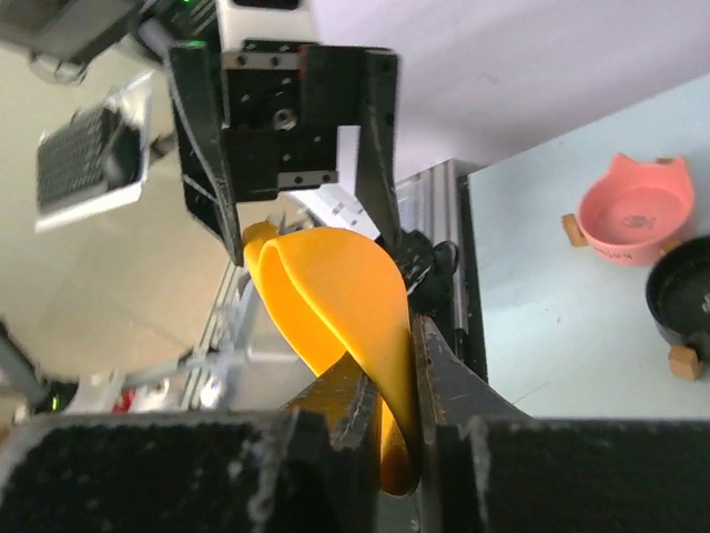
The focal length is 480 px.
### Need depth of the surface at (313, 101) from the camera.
~31.1 cm

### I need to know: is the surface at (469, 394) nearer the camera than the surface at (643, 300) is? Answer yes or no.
Yes

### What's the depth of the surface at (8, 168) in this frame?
~150.0 cm

